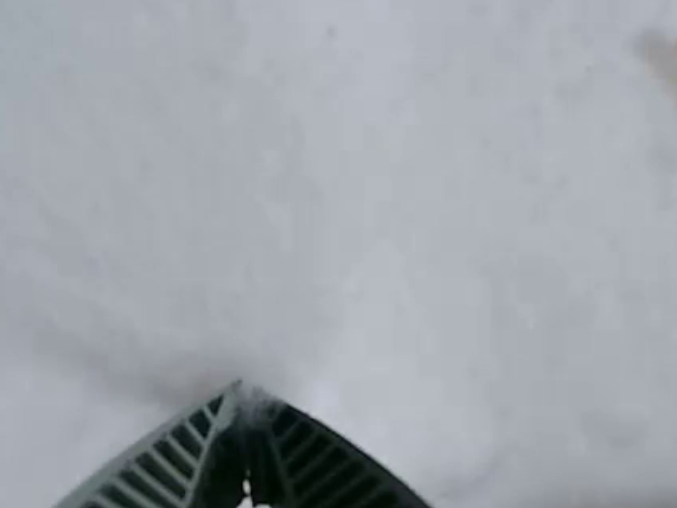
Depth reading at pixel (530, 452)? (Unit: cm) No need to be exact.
15 cm
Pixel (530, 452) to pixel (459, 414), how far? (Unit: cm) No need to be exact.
2 cm
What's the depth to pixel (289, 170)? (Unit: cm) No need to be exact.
13 cm
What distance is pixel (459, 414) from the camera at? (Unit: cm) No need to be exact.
15 cm
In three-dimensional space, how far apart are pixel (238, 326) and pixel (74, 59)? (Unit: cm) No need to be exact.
6 cm
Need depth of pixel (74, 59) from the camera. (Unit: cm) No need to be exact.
12 cm
